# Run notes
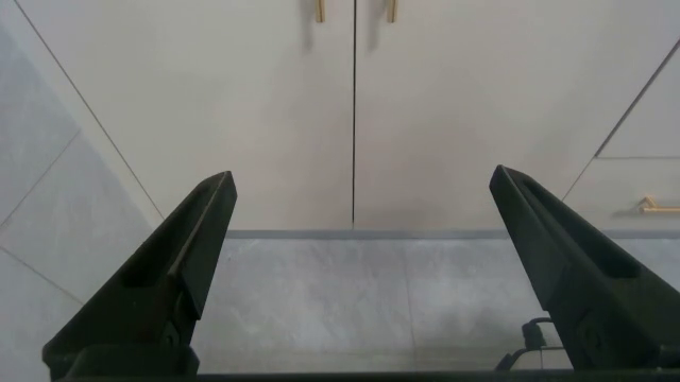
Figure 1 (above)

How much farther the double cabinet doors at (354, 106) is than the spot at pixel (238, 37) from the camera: 3 in.
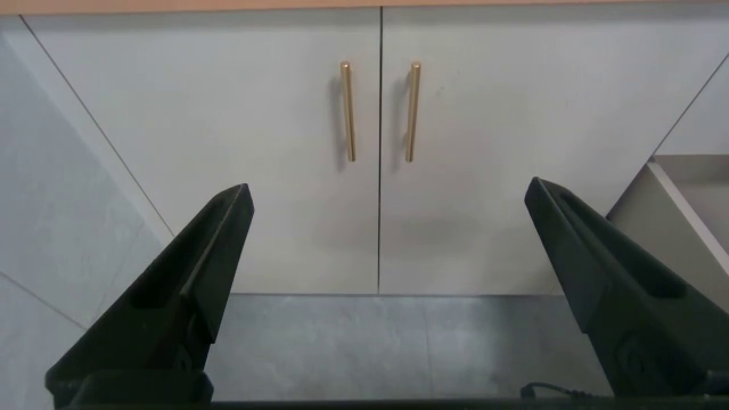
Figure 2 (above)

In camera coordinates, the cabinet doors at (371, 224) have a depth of 26 in.
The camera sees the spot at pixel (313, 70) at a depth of 17 in.
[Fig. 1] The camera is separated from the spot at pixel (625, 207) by 27 in.
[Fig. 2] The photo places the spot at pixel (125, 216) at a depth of 23 in.
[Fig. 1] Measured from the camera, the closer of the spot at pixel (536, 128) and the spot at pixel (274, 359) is the spot at pixel (536, 128).
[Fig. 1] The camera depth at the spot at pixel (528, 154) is 22 in.
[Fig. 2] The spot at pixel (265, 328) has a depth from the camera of 35 in.
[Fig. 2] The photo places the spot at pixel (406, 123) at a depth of 19 in.
